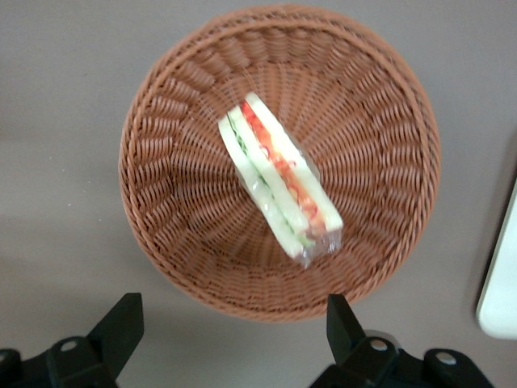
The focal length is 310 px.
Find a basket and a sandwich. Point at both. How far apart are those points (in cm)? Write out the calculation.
Basket: pixel (187, 267), depth ≈ 32.0 cm
Sandwich: pixel (279, 190), depth ≈ 23.4 cm
Difference across the image ≈ 11.8 cm
Depth difference = 32.0 - 23.4 = 8.6 cm
Total distance = √(difference across the image² + depth difference²) = √(11.8² + 8.6²) = 14.6 cm
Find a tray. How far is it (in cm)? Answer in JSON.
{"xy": [502, 276], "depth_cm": 36.9}
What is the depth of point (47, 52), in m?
0.305
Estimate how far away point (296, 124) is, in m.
0.307
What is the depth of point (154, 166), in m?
0.306
